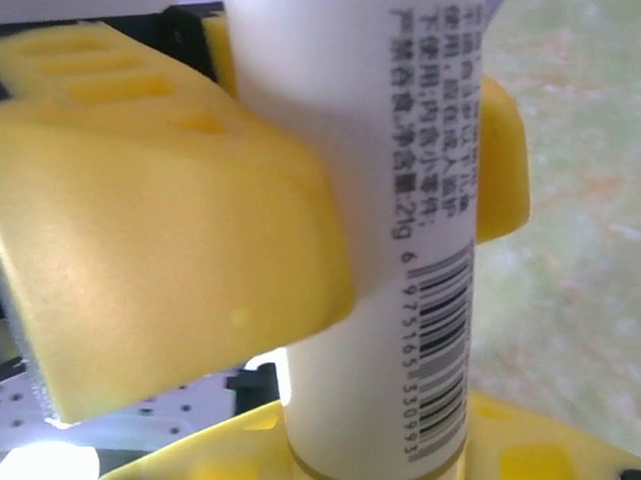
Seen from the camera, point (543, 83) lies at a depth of 43 centimeters.
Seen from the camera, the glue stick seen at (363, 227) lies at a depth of 5 centimeters.
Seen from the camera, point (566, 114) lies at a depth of 40 centimeters.
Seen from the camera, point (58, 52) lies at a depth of 7 centimeters.
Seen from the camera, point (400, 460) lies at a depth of 6 centimeters.
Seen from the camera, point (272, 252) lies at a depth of 4 centimeters.
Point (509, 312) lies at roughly 40 centimeters from the camera.
